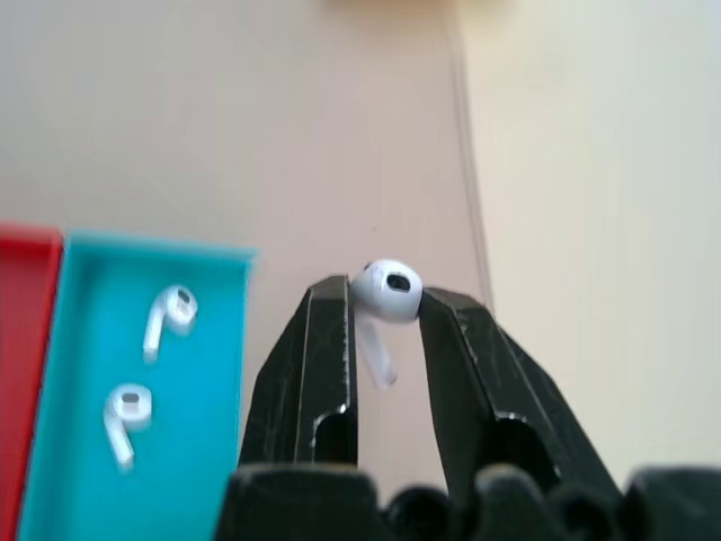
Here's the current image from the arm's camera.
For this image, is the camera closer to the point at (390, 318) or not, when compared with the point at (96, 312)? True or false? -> true
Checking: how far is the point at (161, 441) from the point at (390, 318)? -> I'd say 141 mm.
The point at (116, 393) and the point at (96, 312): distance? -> That's roughly 34 mm.
